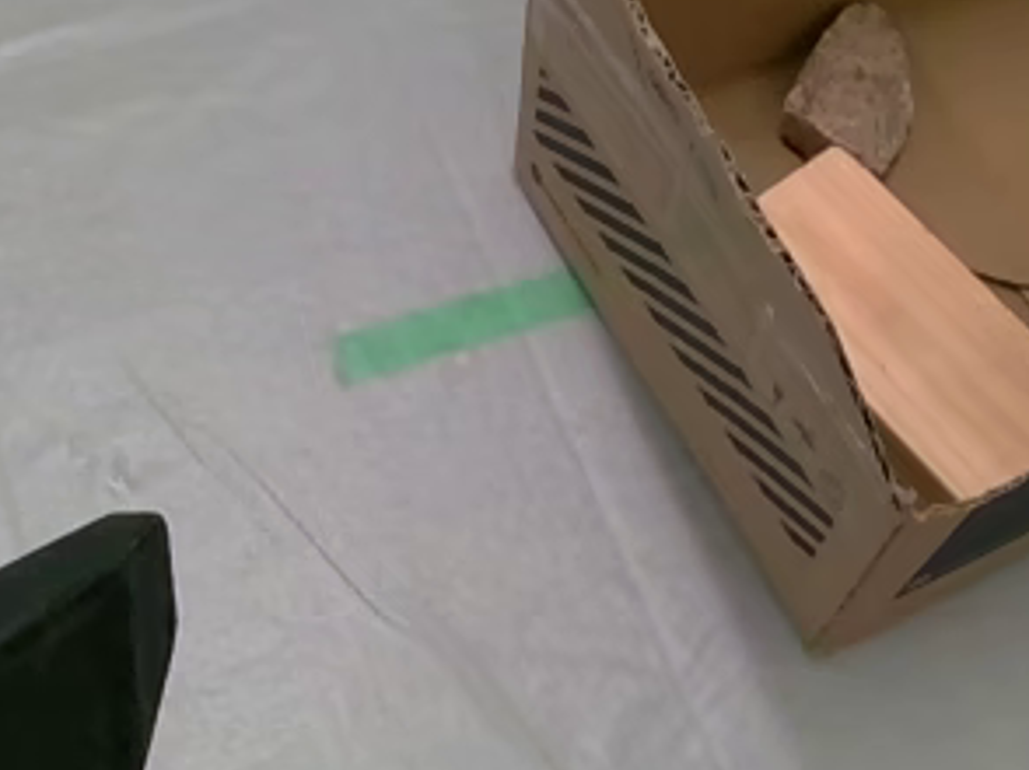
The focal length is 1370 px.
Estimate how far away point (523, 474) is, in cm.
42.4
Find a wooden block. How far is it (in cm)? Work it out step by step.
Location: (852, 92)
Edges: (807, 64), (910, 115)
Span in pixels = √((910 - 807)² + (115 - 64)²) = 115 px
Physical span ≈ 4.0 cm
Distance from the camera = focal length · physical span / span in pixels = 1370 · 4.0 / 115 = 47.7 cm
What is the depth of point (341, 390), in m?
0.433
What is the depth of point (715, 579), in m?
0.411
